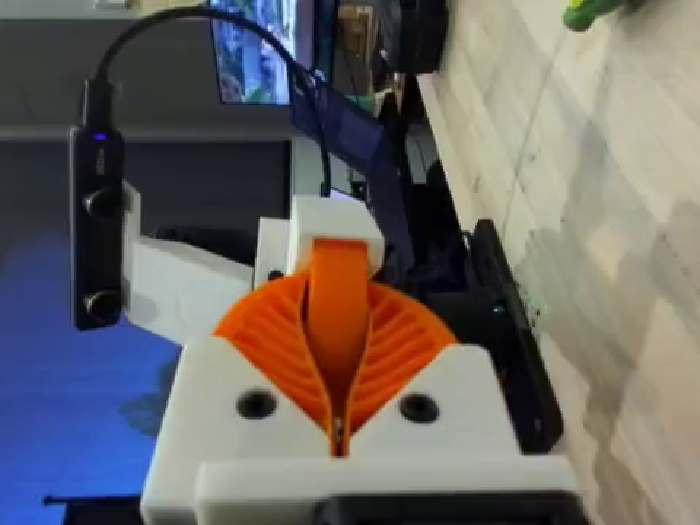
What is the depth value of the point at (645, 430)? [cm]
approx. 27.2 cm
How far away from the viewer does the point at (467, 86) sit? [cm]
approx. 54.7 cm
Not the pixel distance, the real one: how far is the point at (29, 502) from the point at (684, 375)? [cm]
approx. 212.1 cm
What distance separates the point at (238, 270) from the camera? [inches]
approx. 11.4 in
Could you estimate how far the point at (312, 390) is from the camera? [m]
approx. 0.117 m
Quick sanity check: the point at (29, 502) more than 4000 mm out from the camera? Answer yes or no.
no
